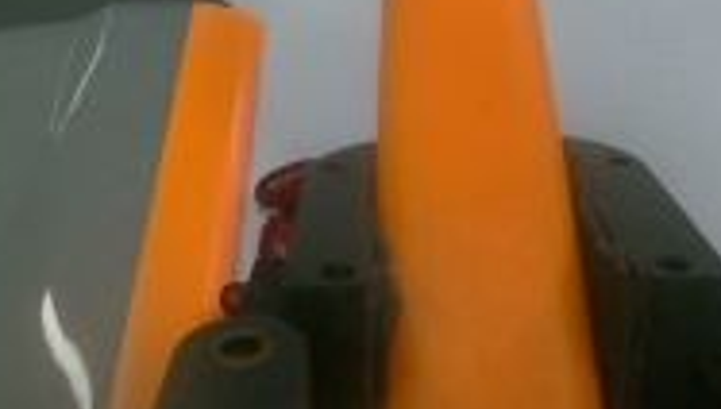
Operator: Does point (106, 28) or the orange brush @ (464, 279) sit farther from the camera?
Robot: Point (106, 28).
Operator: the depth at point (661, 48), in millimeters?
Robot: About 199 millimeters.
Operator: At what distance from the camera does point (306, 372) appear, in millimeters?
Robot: About 69 millimeters.
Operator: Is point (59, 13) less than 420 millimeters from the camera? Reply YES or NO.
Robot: YES.
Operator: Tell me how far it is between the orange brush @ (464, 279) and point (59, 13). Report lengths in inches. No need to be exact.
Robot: About 6 inches.
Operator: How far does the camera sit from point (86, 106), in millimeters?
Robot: About 189 millimeters.
